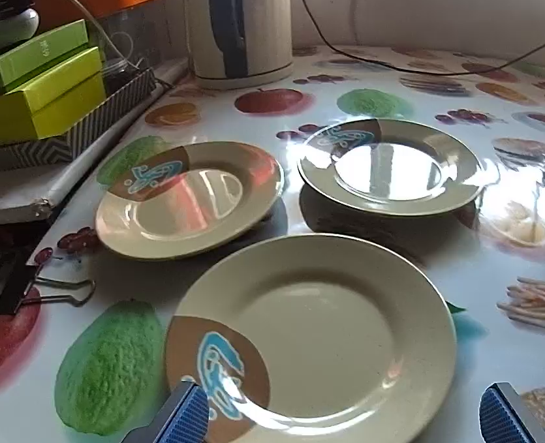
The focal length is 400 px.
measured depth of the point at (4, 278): 608 millimeters
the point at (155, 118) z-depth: 472 millimeters
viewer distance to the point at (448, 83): 511 millimeters
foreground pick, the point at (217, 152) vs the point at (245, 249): the point at (245, 249)
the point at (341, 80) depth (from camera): 522 millimeters
